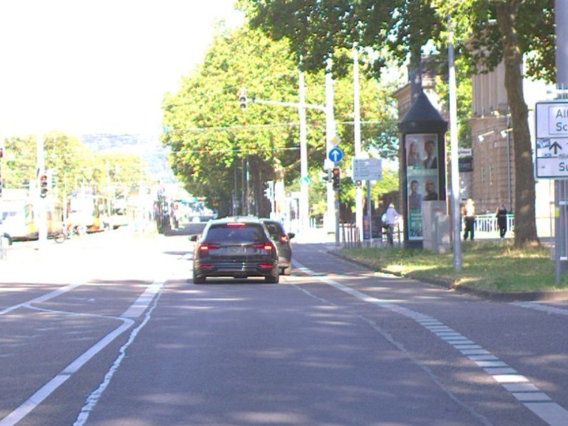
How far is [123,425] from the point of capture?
1620 cm

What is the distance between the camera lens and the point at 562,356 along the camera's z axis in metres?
21.8

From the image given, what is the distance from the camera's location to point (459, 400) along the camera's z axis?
17.9 m

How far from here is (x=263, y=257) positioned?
5124cm

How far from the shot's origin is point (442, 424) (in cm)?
1619

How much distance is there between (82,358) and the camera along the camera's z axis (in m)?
22.4

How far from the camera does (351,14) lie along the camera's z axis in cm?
6599

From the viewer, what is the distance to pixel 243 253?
167 ft

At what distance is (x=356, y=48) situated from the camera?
69.2m

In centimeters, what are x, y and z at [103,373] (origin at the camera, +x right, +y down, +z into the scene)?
(-158, 139, 2064)
